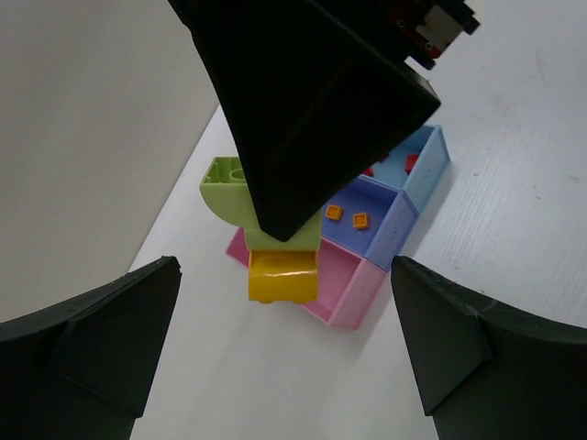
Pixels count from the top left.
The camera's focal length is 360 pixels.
Q: right of the claw: the small lime-green lego near (225, 192)?
Options: No | Yes
A: No
Q: how far in front of the tool tip is the small lime-green lego near (225, 192), along the approach
A: 16 mm
